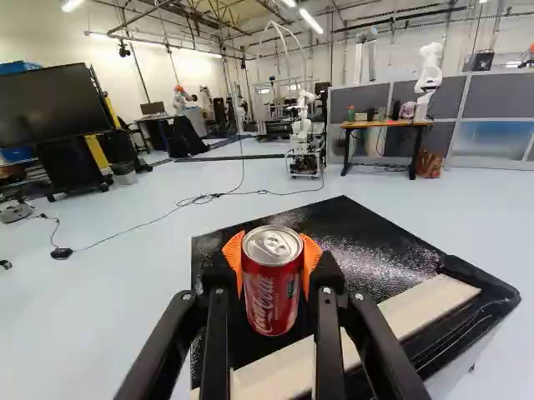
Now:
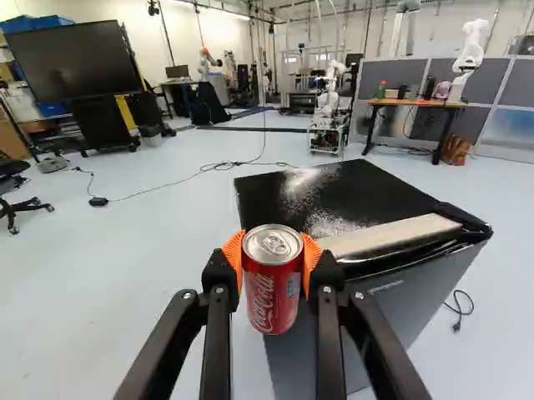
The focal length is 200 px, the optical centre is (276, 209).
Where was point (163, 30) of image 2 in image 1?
[136, 70]
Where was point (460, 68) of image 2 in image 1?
[423, 89]
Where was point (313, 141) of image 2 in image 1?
[292, 166]
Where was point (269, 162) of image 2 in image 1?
[249, 191]
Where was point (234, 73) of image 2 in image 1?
[210, 106]
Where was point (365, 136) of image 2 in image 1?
[341, 157]
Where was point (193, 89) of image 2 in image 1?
[170, 123]
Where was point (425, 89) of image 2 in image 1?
[392, 110]
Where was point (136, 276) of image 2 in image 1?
[98, 345]
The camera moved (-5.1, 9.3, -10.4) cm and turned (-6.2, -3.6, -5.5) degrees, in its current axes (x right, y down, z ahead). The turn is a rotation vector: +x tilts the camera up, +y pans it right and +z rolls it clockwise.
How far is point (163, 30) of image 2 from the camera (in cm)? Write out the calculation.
Match in image 1: (136, 70)
Lens distortion: too large to triangulate
Depth ≈ 525.2 cm
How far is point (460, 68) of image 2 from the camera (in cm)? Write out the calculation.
Match in image 1: (423, 89)
Lens distortion: too large to triangulate
Depth ≈ 195.8 cm
